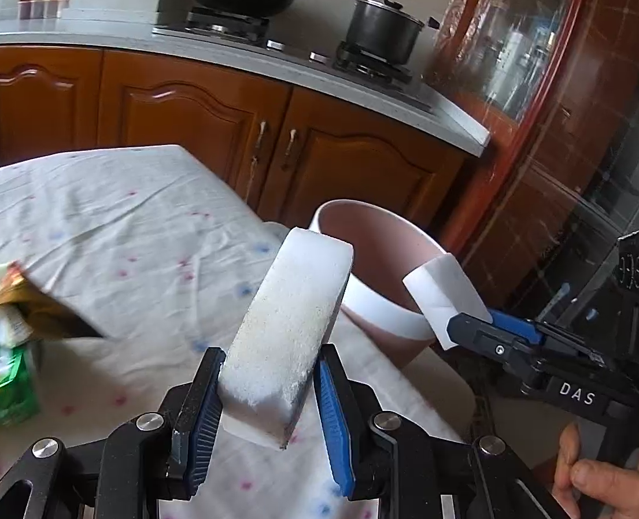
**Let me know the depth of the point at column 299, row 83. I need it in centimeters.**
Looks like 69.8 centimeters.

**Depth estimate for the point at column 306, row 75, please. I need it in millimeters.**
About 686 millimeters from the camera.

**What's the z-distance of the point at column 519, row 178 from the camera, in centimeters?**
72.0 centimeters, roughly.

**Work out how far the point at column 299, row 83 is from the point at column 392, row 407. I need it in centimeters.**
Somewhere around 66.3 centimeters.

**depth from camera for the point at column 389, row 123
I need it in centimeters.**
About 76.9 centimeters from the camera.

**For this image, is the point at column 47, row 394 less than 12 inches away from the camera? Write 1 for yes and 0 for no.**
1

